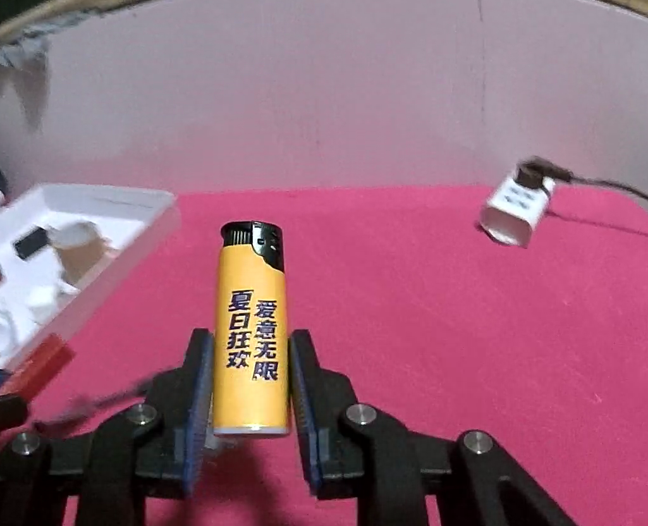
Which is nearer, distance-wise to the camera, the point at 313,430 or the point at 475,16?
the point at 313,430

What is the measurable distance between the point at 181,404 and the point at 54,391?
21.5 cm

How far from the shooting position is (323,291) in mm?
303

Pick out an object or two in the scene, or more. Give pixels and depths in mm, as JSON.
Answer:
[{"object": "yellow lighter", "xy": [252, 317], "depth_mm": 111}]

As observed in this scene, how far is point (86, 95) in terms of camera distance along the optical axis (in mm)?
379

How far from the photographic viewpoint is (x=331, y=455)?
74 millimetres

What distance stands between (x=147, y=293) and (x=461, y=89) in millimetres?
380

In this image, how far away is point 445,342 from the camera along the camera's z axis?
0.253 meters

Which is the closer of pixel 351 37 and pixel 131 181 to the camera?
pixel 351 37

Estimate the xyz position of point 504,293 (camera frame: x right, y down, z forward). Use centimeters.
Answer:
(14.6, 2.5, 28.7)

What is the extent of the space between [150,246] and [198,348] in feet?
0.918

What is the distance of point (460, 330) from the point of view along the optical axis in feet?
0.857

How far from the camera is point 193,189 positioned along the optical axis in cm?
45.4

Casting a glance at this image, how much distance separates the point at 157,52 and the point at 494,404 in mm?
451

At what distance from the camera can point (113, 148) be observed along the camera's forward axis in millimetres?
422

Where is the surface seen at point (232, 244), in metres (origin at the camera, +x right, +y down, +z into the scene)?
(-0.030, -0.006, 0.124)

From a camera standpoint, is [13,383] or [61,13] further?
[61,13]

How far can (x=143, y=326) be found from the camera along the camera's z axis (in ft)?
0.898
